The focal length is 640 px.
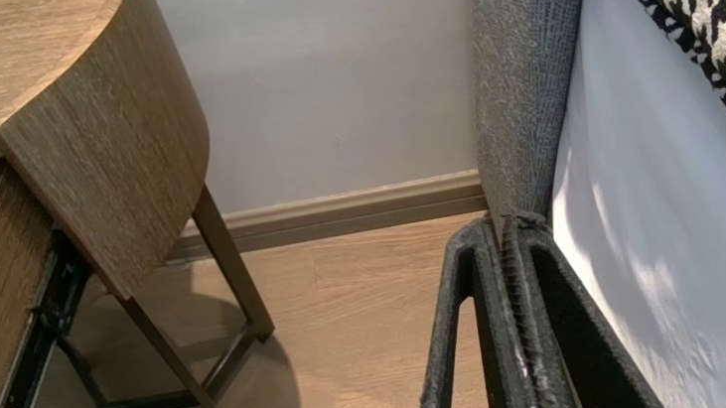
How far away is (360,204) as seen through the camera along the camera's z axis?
1.079m

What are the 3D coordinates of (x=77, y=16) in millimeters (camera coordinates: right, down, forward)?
(-167, -110, 392)

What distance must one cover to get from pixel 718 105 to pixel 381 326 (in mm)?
769

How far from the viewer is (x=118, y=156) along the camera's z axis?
400 mm

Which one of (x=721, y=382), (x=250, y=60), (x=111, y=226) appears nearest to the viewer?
(x=721, y=382)

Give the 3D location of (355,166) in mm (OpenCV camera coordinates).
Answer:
(-8, -56, 998)

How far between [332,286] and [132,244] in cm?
63.8

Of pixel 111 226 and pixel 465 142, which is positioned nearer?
pixel 111 226

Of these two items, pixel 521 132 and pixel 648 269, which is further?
pixel 521 132

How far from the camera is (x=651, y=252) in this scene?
1.127 feet

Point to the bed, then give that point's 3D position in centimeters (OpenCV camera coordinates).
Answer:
(699, 326), at (16.7, 6.1, 30.3)

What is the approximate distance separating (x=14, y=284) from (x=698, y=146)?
0.361 meters

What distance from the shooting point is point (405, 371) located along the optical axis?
907mm

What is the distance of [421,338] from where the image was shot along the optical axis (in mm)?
944

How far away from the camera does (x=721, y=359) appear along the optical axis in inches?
11.30

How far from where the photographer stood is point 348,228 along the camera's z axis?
1.122m

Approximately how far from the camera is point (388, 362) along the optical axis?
924 mm

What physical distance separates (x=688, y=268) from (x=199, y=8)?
606 mm
